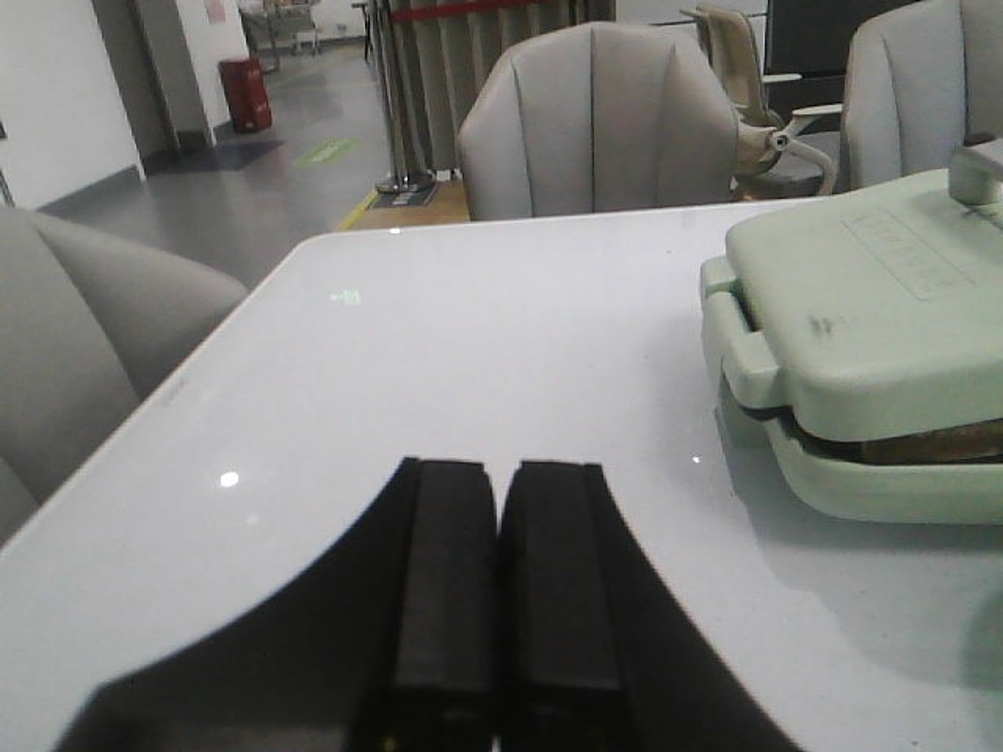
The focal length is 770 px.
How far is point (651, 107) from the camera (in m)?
1.268
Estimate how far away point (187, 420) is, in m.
0.571
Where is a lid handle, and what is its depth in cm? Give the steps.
Position in the image: (977, 163)
Opposite edges: (975, 135), (975, 204)
Size in the image = 204 - 135 = 69 px
Physical size ≈ 3.8 cm
Depth = focal length × physical size / size in the image = 770 × 3.8 / 69 = 42.4 cm
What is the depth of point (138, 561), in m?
0.433
